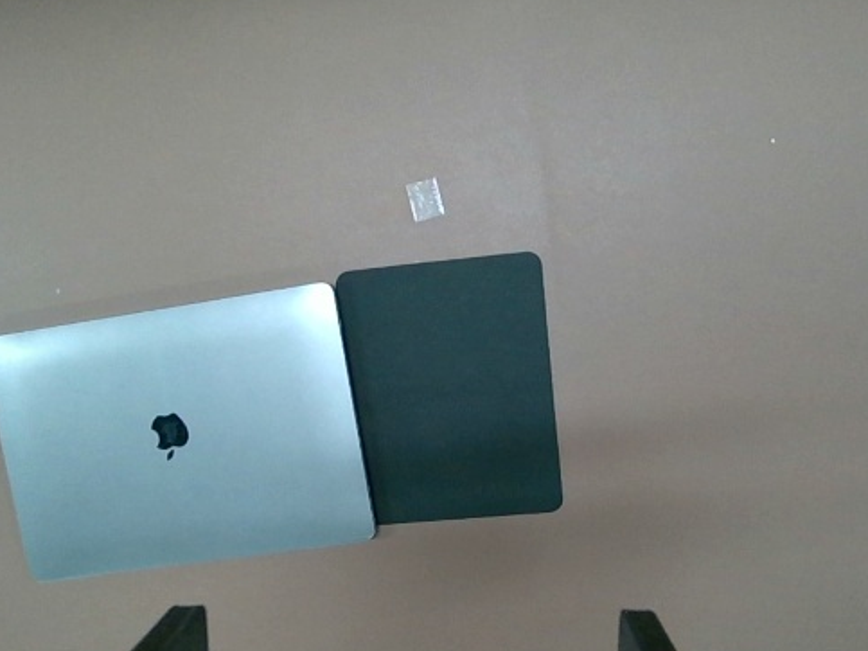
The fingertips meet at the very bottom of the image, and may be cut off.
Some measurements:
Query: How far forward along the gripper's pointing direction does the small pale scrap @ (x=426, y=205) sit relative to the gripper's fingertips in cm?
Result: approx. 38.8 centimetres
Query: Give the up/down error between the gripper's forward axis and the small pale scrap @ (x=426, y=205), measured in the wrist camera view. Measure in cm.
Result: up by 14.9 centimetres
